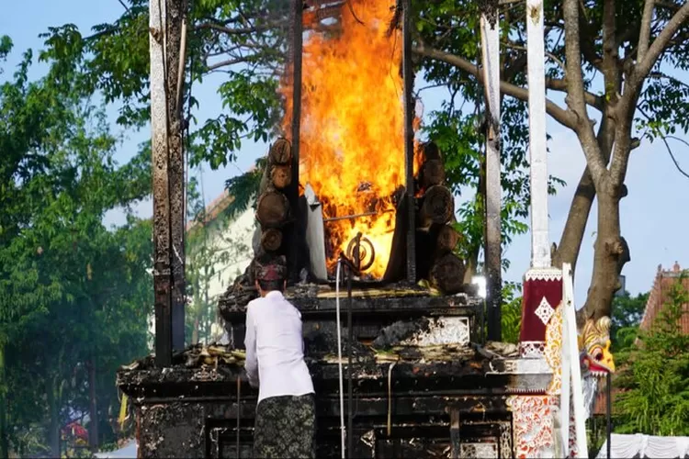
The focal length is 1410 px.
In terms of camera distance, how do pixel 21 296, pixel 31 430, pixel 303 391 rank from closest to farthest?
pixel 303 391 → pixel 21 296 → pixel 31 430

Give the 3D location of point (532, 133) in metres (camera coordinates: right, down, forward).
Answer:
(1.66, -0.85, 12.45)

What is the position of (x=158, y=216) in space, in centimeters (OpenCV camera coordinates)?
(-160, -11, 1214)

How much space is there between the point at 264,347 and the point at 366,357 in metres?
1.08

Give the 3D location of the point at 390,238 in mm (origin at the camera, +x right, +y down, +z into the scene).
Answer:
(465, 87, 14125)

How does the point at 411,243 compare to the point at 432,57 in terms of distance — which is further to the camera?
the point at 432,57

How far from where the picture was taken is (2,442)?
42.5 metres

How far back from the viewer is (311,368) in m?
11.5

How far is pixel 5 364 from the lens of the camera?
45.7m

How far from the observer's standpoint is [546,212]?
12.1 m

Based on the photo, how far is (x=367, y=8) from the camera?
15.1 m

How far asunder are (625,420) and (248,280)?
13725 millimetres

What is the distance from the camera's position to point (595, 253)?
21500mm

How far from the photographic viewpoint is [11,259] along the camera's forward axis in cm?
4331

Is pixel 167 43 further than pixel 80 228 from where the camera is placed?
No

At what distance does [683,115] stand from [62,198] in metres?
24.9

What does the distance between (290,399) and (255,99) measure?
44.6 ft

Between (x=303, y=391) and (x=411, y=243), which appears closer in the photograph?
(x=303, y=391)

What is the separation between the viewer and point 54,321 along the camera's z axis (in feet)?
152

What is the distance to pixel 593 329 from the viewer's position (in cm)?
1222

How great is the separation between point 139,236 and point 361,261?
113 feet

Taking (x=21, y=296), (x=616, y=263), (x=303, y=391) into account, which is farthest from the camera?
(x=21, y=296)

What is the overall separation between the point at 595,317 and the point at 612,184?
1996 mm
